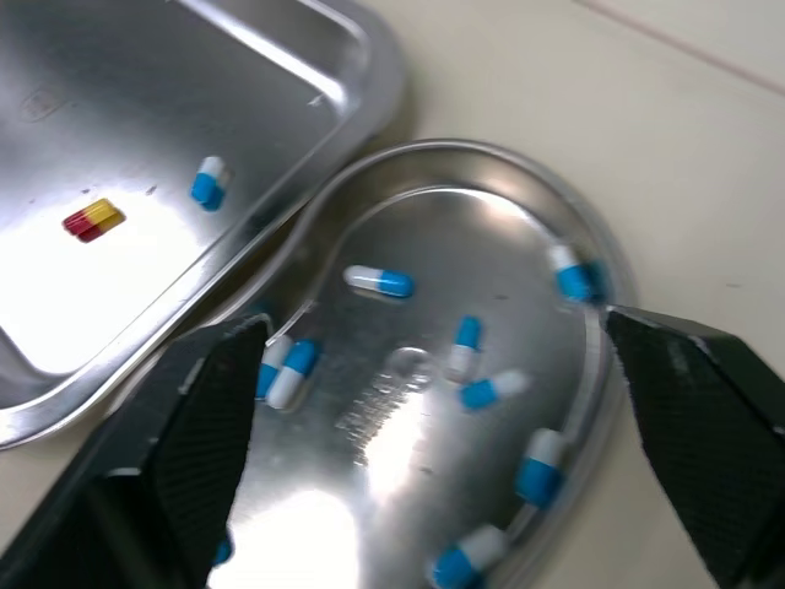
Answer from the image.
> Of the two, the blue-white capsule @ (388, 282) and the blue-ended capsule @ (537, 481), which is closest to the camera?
I'd say the blue-ended capsule.
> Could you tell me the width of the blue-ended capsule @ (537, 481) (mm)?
My estimate is 11 mm.
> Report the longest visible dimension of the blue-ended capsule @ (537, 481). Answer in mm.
close to 20 mm
